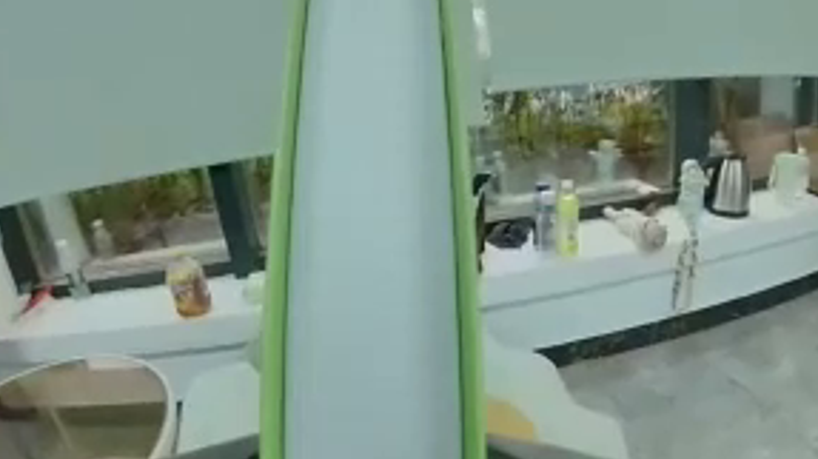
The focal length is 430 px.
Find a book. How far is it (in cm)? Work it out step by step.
Pixel: (374, 343)
Edge pixels: (263, 404), (480, 404)
Size in pixels = 480 - 263 = 217 px
Real size ~ 3.9 cm
Depth = focal length * real size / size in pixels = 430 * 3.9 / 217 = 7.7 cm
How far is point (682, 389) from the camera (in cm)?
112.4
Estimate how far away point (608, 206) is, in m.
1.489
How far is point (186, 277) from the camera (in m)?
1.152
